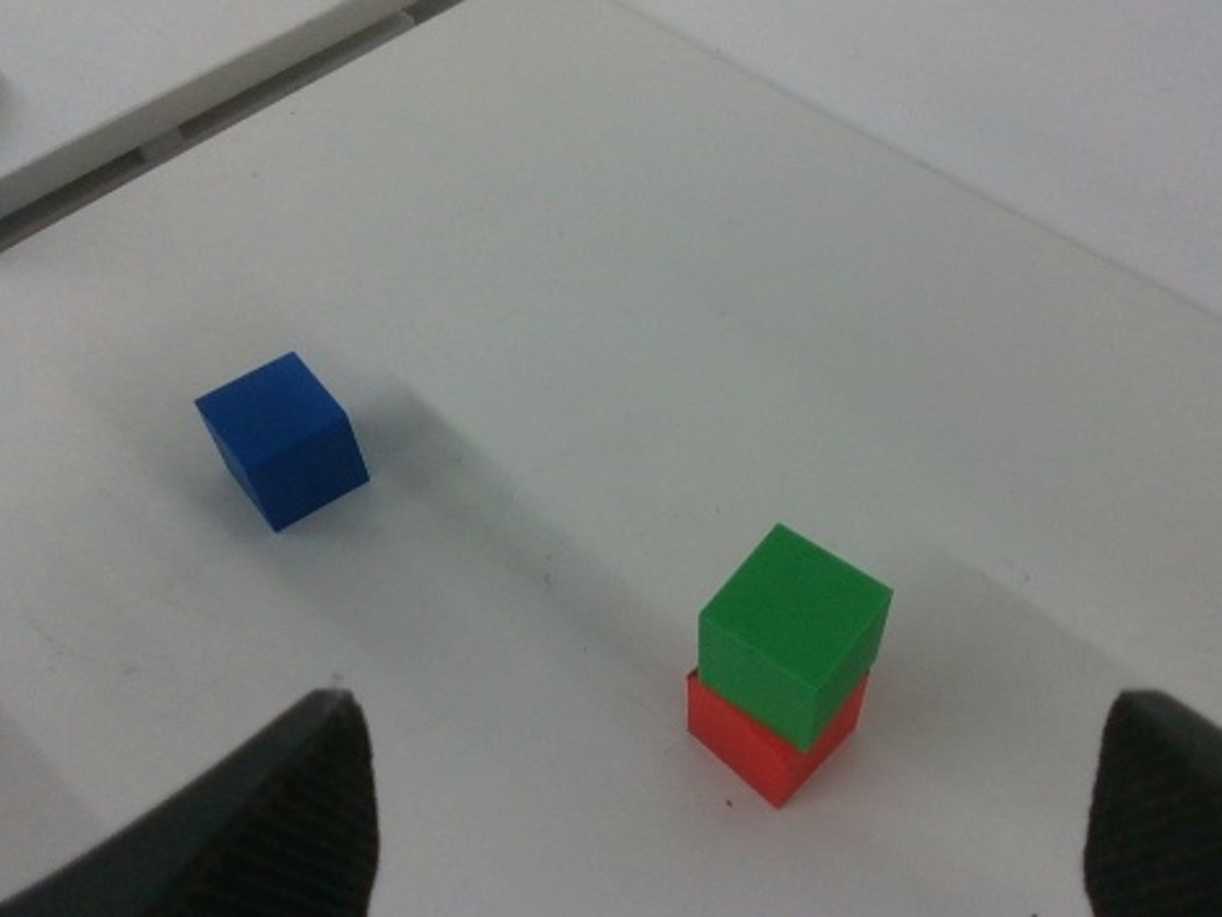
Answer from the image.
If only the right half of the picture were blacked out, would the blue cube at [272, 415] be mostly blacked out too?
no

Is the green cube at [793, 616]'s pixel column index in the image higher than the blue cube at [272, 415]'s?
yes

